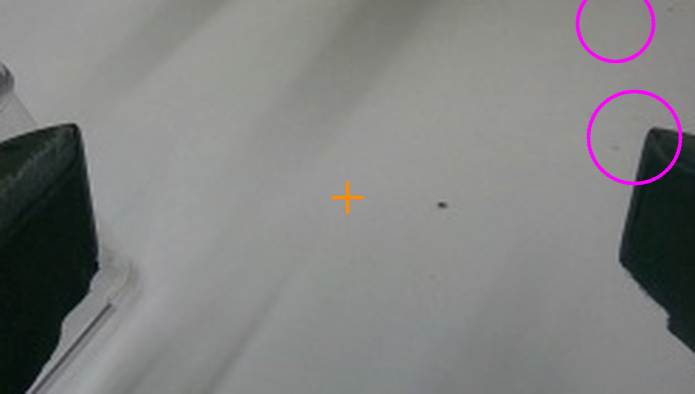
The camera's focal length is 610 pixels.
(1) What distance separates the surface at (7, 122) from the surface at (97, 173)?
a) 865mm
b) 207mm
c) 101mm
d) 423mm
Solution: c
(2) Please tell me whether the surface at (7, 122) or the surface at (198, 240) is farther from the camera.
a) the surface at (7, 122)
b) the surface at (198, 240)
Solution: b
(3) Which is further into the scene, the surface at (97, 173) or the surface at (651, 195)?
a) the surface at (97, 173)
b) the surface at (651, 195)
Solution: a
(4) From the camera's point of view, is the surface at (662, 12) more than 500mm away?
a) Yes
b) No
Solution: b
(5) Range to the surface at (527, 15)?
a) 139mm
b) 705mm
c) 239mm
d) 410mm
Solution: c
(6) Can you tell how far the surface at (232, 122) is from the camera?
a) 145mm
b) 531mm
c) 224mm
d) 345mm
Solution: c
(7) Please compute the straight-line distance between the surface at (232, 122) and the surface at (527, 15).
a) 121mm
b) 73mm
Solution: a
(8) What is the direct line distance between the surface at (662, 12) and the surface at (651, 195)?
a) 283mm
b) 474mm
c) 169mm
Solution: c
